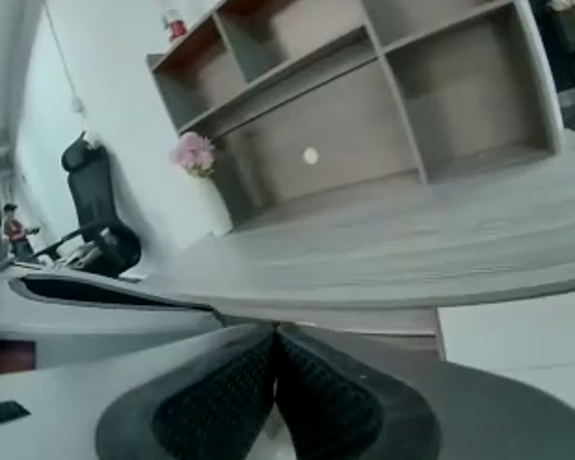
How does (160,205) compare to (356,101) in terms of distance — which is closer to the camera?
(356,101)

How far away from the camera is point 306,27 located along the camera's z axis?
577 millimetres

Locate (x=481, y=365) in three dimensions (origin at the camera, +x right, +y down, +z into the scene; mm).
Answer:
(251, 185, 319)

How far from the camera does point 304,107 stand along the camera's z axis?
690 mm

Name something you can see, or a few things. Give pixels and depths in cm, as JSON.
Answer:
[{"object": "pale panel", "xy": [521, 332], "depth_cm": 26.7}]

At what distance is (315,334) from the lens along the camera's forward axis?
0.10m

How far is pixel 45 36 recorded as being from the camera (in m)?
1.25

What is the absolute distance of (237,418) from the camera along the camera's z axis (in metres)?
0.09

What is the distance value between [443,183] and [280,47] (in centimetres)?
52.7

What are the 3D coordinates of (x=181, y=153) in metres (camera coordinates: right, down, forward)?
(-0.288, -0.202, 0.707)

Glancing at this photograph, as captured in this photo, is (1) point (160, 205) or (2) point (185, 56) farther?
(1) point (160, 205)

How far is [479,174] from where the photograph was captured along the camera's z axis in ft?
1.47

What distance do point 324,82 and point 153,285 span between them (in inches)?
25.86

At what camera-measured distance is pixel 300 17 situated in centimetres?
57.0

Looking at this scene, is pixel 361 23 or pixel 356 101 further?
pixel 356 101

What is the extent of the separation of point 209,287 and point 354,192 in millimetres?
391

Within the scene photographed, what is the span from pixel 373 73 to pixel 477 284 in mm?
515

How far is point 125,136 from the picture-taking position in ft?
3.96
